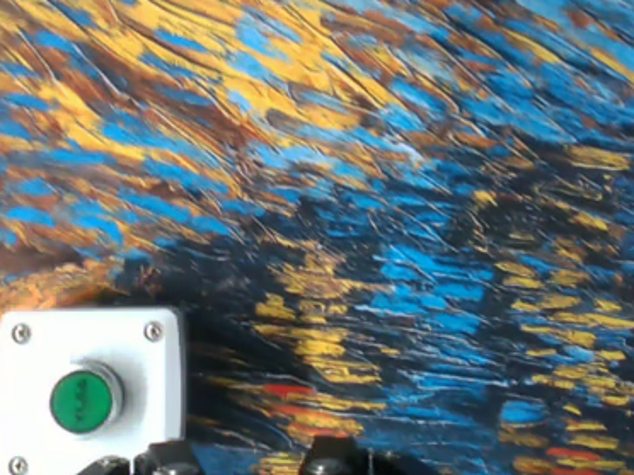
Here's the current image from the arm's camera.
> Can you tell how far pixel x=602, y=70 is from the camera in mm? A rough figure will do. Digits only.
415
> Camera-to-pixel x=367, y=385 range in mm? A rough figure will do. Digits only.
386
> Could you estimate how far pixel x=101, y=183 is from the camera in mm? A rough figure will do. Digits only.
379
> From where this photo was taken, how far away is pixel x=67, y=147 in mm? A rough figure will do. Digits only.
378
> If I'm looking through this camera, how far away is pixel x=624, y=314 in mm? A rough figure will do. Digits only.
405
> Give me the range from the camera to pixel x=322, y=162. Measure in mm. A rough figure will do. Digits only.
393
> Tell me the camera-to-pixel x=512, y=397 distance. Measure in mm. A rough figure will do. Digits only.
394
